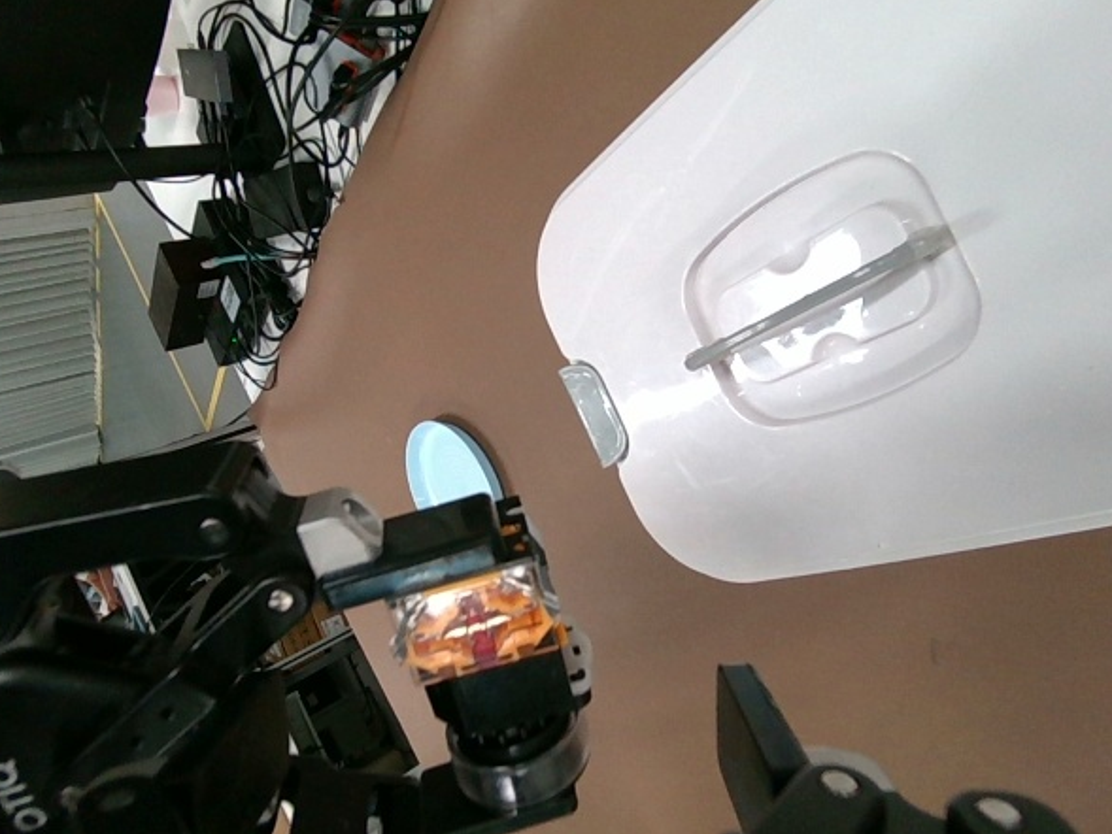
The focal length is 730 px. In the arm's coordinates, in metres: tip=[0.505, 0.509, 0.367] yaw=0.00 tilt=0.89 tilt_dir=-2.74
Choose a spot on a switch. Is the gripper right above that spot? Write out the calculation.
Switch: pixel (482, 636)
Spot straight below the gripper: (563, 640)
Gap right in the picture ≈ -0.014 m
Gap up in the picture ≈ 0.000 m
Picture right, in the arm's axes = (cos(yaw), sin(yaw)) = (cos(0.00), sin(0.00)) = (1.000, 0.000)
Picture up, in the arm's axes = (-sin(yaw), cos(yaw)) = (0.000, 1.000)
Move = gap right × picture right + gap up × picture up = -0.014 × (1.000, 0.000) + 0.000 × (0.000, 1.000) = (-0.014, 0.000) m
Goal = tip + move = (0.505, 0.509) + (-0.014, 0.000) = (0.491, 0.509) m
Length of the move = √((-0.014)² + 0.000²) = 0.014 m
Lined up (within 0.02 m)? 0.014 < 0.02, so yes
